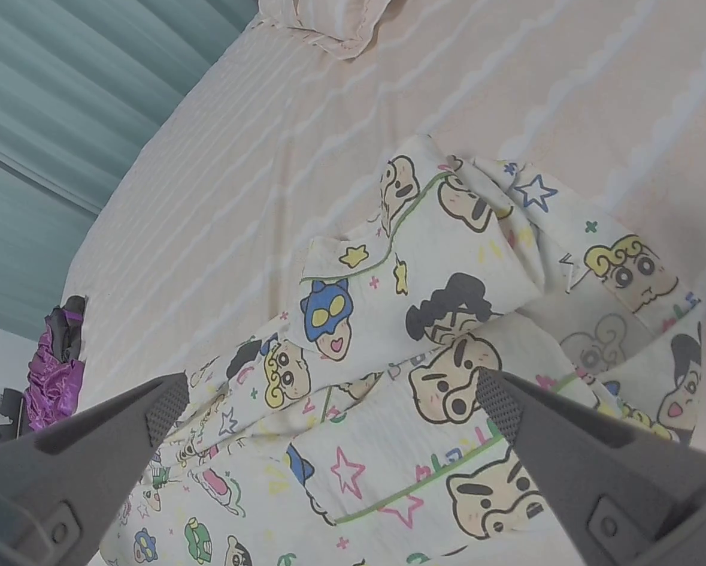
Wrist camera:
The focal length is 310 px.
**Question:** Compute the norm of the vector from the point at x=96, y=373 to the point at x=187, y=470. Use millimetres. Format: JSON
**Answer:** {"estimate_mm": 448}

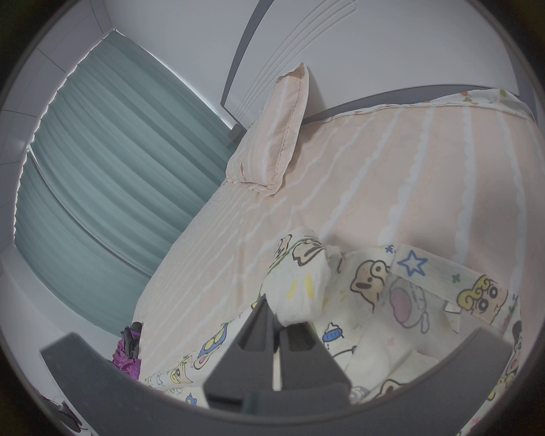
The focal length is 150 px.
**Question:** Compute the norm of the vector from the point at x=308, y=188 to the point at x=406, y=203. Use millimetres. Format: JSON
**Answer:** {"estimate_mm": 173}

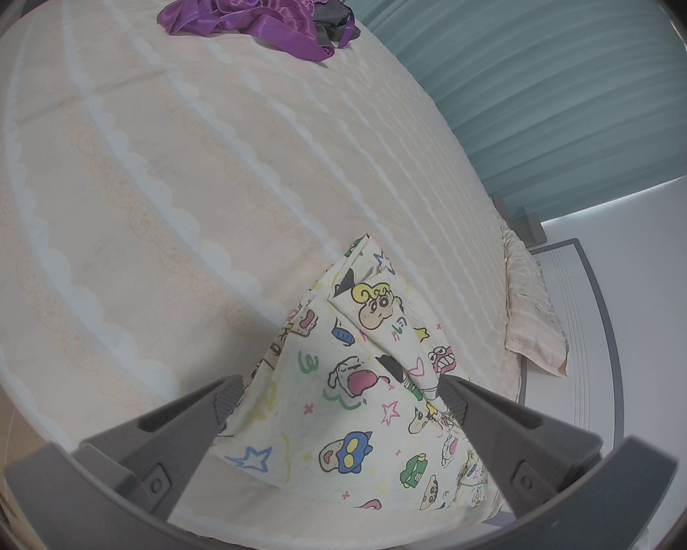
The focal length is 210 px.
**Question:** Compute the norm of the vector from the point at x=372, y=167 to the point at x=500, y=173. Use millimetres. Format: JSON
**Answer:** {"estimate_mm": 1488}

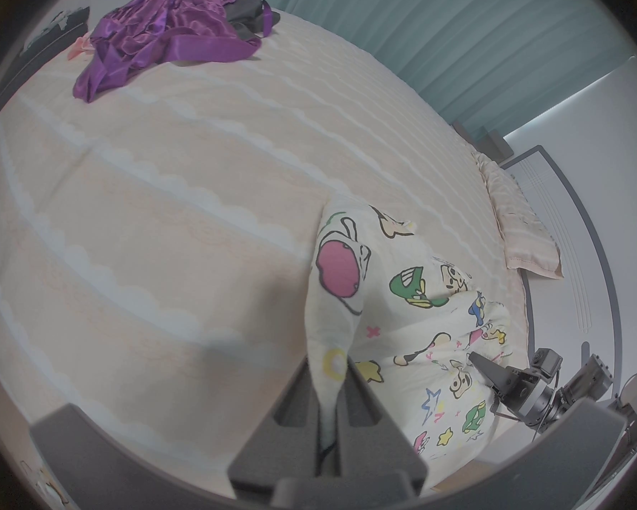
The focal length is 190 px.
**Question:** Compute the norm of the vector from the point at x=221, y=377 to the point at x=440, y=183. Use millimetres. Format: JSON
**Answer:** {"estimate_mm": 430}

